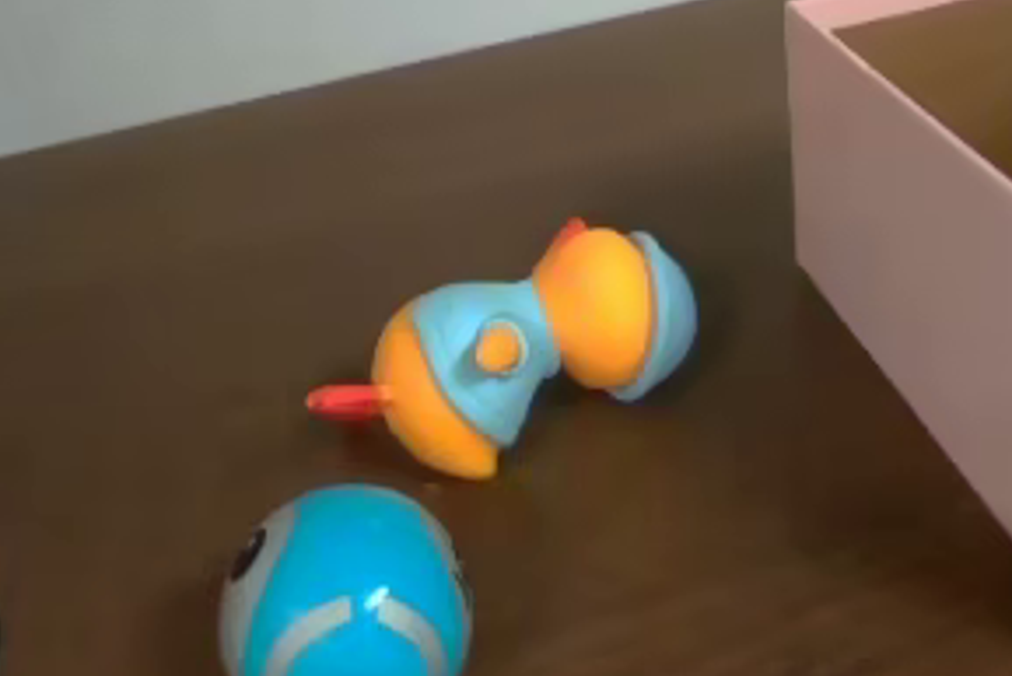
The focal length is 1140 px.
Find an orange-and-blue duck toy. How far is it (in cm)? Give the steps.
Location: (590, 323)
Edges: (387, 421), (676, 270)
Size in pixels = √((676 - 387)² + (421 - 270)²) = 326 px
True size ≈ 9.9 cm
Depth = focal length · true size / size in pixels = 1140 · 9.9 / 326 = 34.6 cm
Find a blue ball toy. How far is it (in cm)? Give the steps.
Location: (341, 600)
Edges: (222, 616), (467, 616)
Size in pixels = 467 - 222 = 245 px
True size ≈ 5.6 cm
Depth = focal length · true size / size in pixels = 1140 · 5.6 / 245 = 26.1 cm
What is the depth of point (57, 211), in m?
0.546
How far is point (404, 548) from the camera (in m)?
0.263
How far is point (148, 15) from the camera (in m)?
0.592
